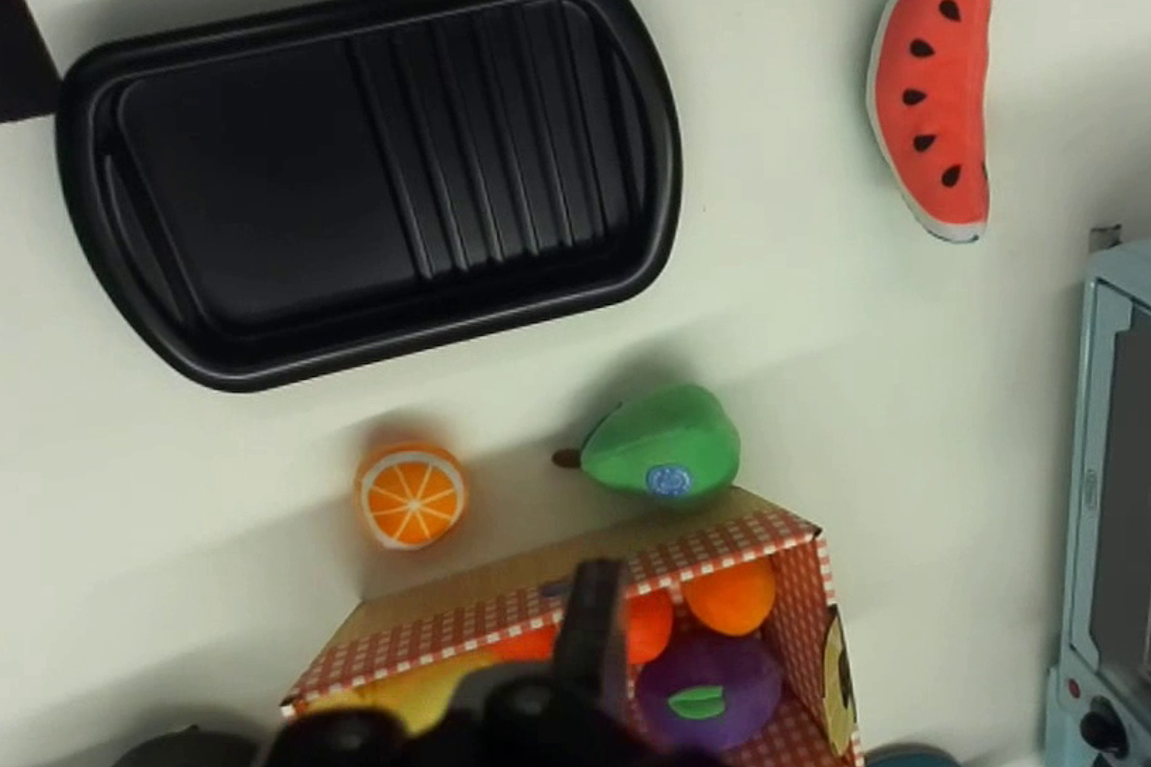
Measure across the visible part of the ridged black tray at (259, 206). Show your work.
Real span: about 25.6 cm
Opposite edges: (76, 237), (678, 121)
Apparent span = sqrt((678 - 76)^2 + (237 - 121)^2) = 613 px
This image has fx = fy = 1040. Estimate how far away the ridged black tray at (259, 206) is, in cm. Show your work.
Depth = focal length * real span / apparent span = 1040 * 25.6 / 613 = 43.4 cm
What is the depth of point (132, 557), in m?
0.526
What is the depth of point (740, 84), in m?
0.495
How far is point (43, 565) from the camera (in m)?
0.516
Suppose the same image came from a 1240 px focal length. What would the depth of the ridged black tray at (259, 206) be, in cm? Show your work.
Depth = focal length * real span / apparent span = 1240 * 25.6 / 613 = 51.8 cm
